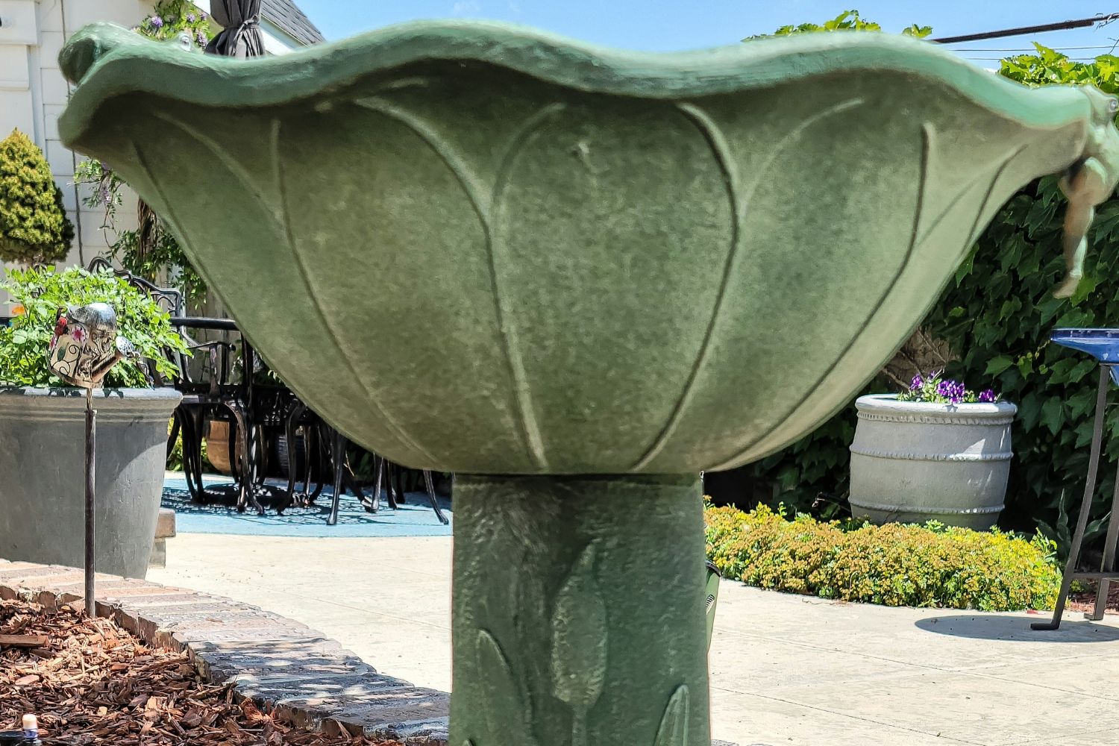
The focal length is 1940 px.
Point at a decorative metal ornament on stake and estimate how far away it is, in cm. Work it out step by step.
Position in the image: (87, 371)
Endpoints: (85, 306), (89, 614)
Span in pixels = sqrt((89 - 85)^2 + (614 - 306)^2) = 308 px
Physical span: about 71.0 cm
Distance = focal length * physical span / span in pixels = 1940 * 71.0 / 308 = 447.2 cm
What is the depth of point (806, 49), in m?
2.278
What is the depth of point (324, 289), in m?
2.476
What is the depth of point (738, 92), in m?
2.278
